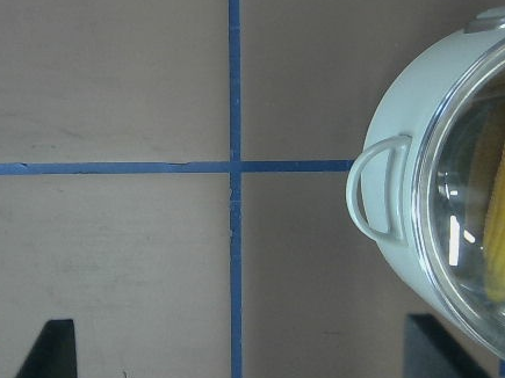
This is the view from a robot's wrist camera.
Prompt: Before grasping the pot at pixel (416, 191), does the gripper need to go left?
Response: no

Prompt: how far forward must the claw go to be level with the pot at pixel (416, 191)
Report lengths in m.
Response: Something like 0.177 metres.

